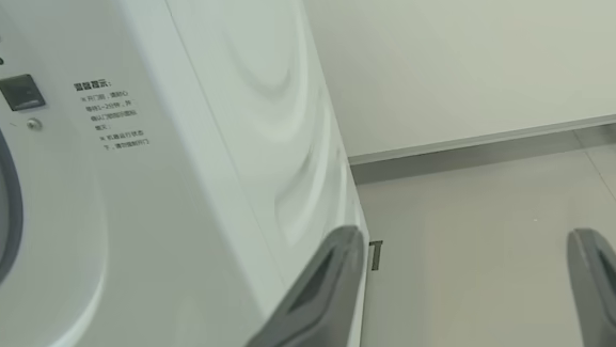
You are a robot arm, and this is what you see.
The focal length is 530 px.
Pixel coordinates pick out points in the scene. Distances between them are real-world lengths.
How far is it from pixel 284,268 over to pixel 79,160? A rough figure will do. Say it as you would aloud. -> one hundred ninety millimetres
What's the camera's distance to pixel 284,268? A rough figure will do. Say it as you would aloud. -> five hundred four millimetres
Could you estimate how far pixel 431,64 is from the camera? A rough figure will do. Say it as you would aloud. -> nine hundred sixty-four millimetres
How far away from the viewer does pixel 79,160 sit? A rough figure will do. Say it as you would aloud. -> four hundred six millimetres
